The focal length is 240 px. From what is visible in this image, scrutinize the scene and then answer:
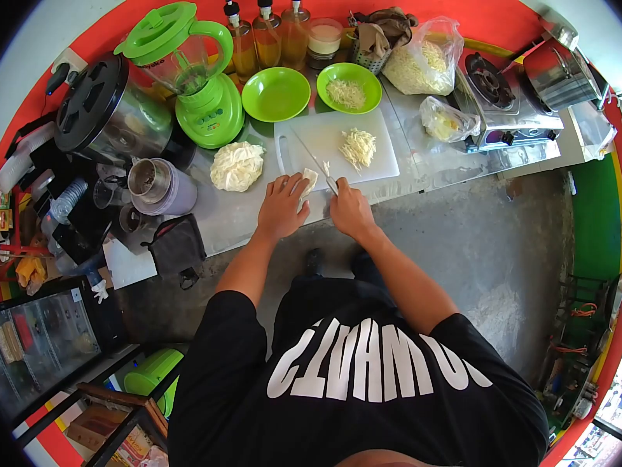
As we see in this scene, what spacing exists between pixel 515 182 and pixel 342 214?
1.835 metres

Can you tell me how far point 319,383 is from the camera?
224 millimetres

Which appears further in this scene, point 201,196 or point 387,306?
point 201,196

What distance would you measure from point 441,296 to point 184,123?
67.4cm

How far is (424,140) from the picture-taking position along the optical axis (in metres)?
0.619

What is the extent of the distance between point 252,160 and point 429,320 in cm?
49.3

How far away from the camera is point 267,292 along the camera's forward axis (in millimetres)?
1315

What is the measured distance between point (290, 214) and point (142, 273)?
1.514 ft

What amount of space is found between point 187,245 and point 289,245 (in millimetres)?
820

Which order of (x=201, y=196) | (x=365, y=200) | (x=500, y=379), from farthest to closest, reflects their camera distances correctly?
(x=201, y=196)
(x=365, y=200)
(x=500, y=379)

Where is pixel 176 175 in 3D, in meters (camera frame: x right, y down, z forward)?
(-0.289, -0.123, 0.440)

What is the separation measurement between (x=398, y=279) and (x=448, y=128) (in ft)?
1.507

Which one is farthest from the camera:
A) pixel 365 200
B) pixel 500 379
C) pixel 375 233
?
pixel 365 200

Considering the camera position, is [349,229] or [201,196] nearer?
[349,229]

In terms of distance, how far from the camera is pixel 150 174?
41.7 cm

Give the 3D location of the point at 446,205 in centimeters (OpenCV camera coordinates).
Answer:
(89.3, -19.0, 138.4)

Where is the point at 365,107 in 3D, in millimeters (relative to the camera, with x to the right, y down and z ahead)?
(142, -337, 565)

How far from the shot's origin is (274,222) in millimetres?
547

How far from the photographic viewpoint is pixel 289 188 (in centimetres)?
54.5

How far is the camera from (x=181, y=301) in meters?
1.374

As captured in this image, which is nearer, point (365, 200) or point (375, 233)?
point (375, 233)

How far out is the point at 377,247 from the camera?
42.0cm

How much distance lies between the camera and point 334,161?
583 mm
